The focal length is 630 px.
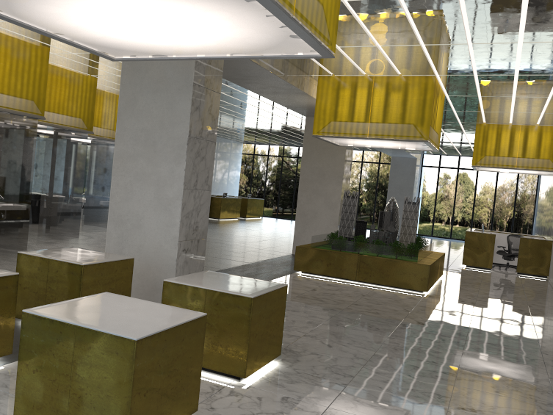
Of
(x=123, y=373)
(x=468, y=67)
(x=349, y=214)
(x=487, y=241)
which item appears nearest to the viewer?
(x=123, y=373)

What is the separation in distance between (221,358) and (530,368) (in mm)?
5851

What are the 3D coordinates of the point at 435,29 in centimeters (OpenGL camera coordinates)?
(299, 347, -1333)

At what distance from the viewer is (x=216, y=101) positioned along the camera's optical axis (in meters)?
12.9

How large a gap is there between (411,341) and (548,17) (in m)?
6.11

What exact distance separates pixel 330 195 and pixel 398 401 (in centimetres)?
1669

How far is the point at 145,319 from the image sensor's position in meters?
6.03

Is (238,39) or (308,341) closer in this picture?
(238,39)

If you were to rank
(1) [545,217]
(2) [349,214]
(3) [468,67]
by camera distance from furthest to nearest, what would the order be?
1. (1) [545,217]
2. (2) [349,214]
3. (3) [468,67]

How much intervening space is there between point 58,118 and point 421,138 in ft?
36.2

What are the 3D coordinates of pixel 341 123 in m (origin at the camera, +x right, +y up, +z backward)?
(1.78, 2.42, -18.97)

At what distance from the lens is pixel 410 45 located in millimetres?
14808

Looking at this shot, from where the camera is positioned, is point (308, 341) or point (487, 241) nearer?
point (308, 341)

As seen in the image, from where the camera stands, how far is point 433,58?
631 inches

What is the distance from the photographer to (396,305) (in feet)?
53.7

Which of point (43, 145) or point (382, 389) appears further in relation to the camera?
point (43, 145)

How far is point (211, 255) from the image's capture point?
70.9 ft

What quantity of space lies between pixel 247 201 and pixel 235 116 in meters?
15.3

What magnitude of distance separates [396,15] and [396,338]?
19.4 ft

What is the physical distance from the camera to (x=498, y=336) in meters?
14.2

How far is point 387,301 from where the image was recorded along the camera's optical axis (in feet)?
54.9

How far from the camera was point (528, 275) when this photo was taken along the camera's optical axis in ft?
91.6

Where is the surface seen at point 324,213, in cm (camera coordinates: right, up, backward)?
(170, -21, -2516)
